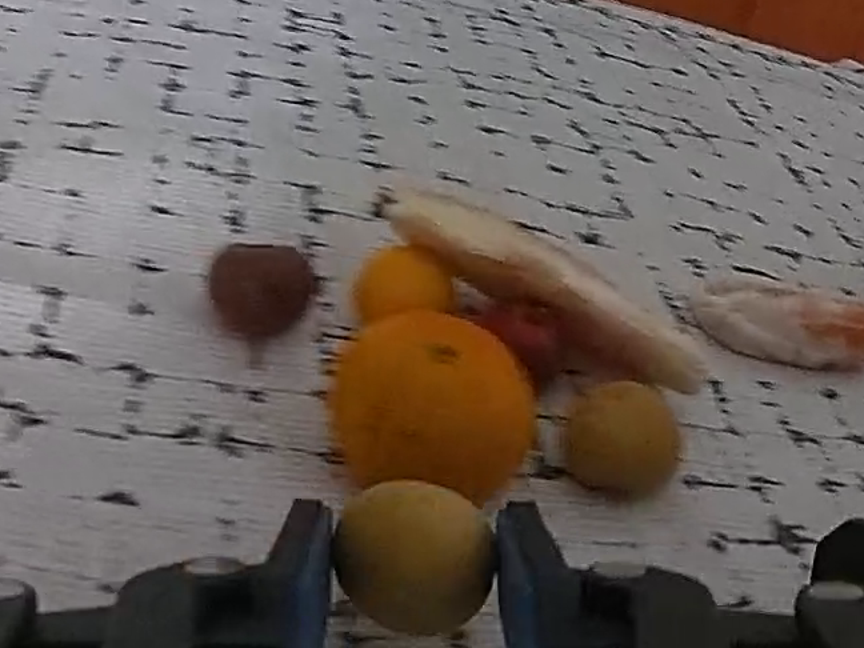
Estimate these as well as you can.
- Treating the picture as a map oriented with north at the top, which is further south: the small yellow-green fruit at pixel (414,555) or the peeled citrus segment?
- the small yellow-green fruit
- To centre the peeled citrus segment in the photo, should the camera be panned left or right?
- right
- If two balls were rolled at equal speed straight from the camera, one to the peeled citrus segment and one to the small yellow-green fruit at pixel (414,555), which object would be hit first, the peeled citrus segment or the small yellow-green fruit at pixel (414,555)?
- the small yellow-green fruit
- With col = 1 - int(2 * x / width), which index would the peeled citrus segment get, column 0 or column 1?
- column 0
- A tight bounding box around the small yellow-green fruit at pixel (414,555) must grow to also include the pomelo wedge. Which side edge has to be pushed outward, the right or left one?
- right
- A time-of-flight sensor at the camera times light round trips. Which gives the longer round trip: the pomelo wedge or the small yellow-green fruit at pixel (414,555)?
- the pomelo wedge
